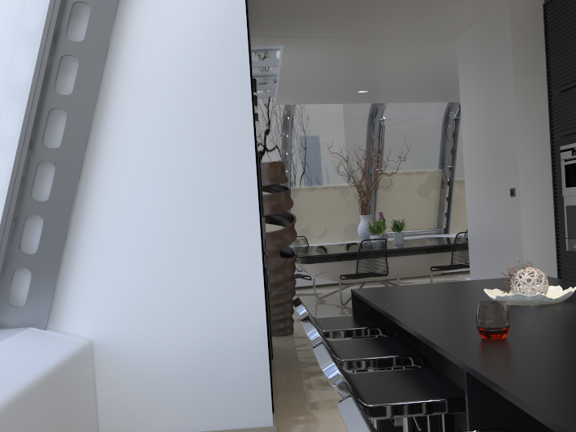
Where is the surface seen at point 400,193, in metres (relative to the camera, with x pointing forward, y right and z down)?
(12.94, 2.02, -0.40)

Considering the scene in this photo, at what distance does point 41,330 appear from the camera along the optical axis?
3935 mm

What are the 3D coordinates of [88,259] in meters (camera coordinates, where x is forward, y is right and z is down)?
(4.06, -1.11, 0.24)

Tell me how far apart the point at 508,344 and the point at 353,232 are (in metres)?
10.9

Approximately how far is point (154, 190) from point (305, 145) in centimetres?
830

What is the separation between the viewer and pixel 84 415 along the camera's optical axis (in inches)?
148

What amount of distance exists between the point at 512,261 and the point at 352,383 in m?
4.25

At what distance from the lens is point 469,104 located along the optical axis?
22.7 ft

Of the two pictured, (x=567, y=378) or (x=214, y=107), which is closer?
(x=567, y=378)

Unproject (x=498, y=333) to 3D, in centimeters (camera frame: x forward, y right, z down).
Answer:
(203, 60, 33)

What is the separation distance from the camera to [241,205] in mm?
4089

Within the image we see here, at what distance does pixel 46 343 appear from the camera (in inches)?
145

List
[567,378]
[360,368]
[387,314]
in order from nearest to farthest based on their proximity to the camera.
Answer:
1. [567,378]
2. [360,368]
3. [387,314]

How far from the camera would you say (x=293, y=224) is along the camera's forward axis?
750 centimetres

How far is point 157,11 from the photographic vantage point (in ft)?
13.4

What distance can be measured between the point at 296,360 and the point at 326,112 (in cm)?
665

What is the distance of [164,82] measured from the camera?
4.08 meters

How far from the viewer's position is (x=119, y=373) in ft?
13.3

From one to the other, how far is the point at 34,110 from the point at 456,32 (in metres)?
4.37

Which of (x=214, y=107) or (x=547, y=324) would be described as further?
(x=214, y=107)

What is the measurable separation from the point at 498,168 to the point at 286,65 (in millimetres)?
2833

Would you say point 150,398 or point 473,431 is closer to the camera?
point 473,431

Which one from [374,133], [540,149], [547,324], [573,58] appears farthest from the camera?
[374,133]
